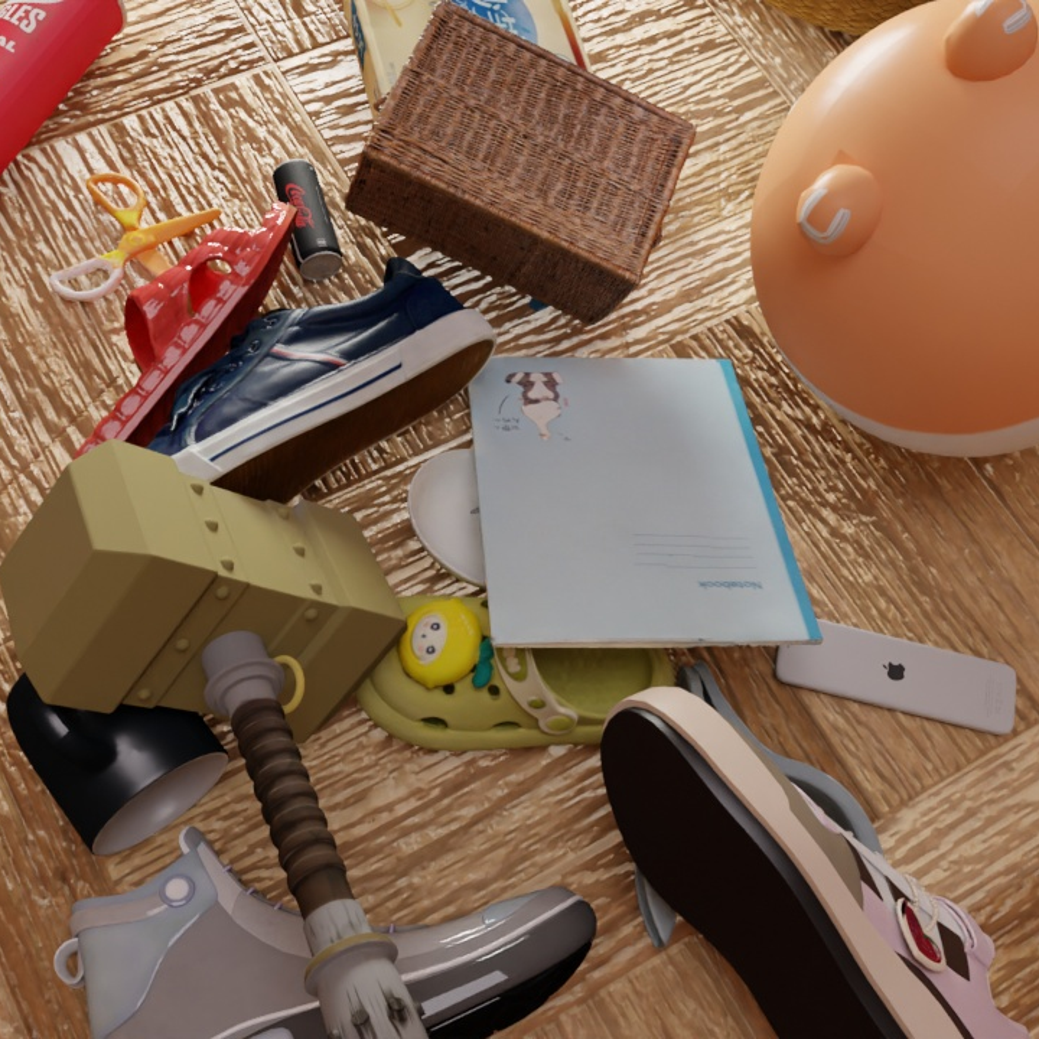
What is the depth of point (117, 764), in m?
0.648
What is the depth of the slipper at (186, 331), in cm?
80.6
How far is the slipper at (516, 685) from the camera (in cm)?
74.9
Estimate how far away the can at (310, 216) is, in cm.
89.4
